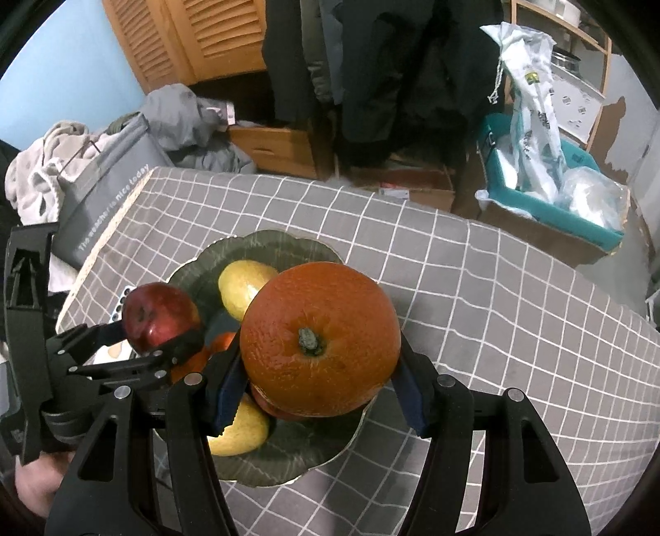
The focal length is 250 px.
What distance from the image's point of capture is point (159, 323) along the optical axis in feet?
0.495

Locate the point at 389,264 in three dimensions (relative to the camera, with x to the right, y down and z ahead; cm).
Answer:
(7.4, -0.3, 26.2)

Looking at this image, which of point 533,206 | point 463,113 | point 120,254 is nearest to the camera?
point 533,206

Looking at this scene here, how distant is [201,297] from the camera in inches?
10.79

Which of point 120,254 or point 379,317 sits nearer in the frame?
point 379,317

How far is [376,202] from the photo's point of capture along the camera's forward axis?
0.952 ft

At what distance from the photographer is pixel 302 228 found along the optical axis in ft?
0.978

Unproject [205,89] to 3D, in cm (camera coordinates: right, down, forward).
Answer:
(-41.4, -64.5, 68.9)

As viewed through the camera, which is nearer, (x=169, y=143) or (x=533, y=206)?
(x=533, y=206)

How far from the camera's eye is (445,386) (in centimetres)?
7.0

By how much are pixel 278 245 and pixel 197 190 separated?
217mm

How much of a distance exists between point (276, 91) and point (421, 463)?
67.2 centimetres

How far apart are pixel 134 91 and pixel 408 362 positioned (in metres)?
1.280

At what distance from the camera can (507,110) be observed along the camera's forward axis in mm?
389

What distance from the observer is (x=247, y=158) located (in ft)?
2.720

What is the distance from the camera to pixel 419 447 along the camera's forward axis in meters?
0.155

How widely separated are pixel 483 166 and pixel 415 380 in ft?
1.547
